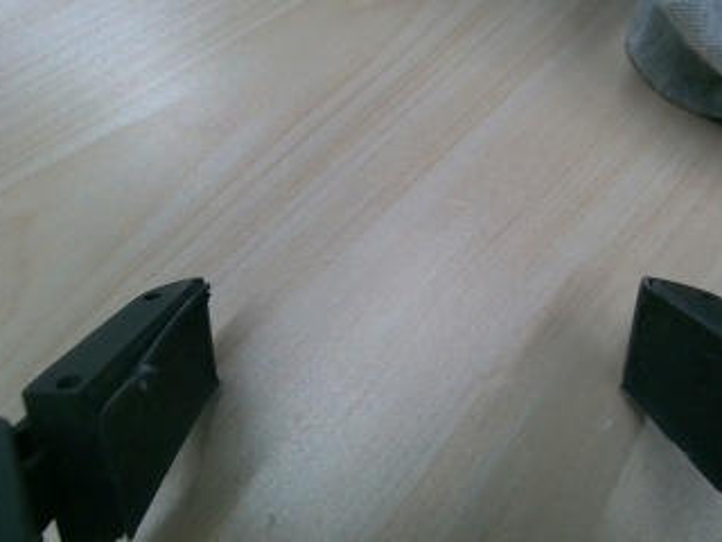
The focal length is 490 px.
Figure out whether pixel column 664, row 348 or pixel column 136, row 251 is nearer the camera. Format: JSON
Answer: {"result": "pixel column 664, row 348"}
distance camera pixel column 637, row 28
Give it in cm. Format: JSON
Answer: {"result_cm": 14.7}
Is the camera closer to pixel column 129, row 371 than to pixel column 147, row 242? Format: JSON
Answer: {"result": true}
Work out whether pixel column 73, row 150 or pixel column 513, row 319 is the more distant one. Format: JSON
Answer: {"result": "pixel column 73, row 150"}
